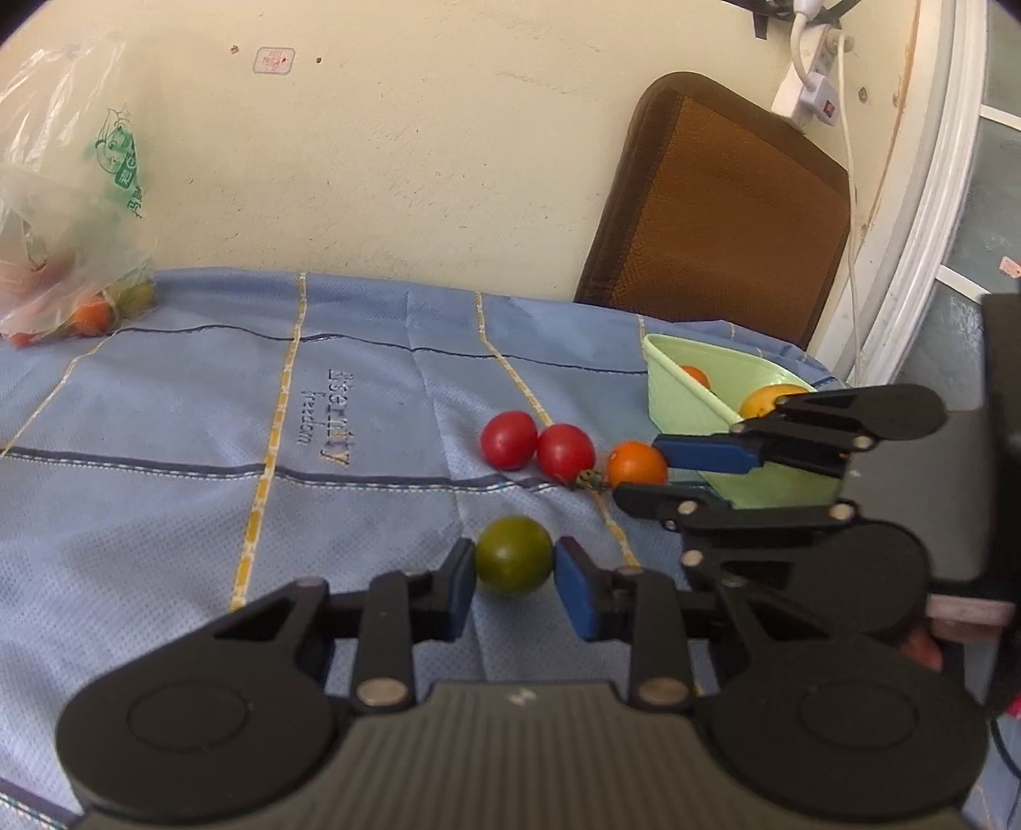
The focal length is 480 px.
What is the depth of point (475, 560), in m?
0.15
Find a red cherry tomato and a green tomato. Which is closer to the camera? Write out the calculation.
Red cherry tomato: pixel (508, 439), depth ≈ 22.4 cm
Green tomato: pixel (515, 546), depth ≈ 14.5 cm
Depths: 14.5 < 22.4
Answer: green tomato
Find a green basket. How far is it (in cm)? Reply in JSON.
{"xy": [682, 407], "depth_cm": 28.5}
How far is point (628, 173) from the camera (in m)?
0.38
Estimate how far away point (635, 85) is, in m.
0.34
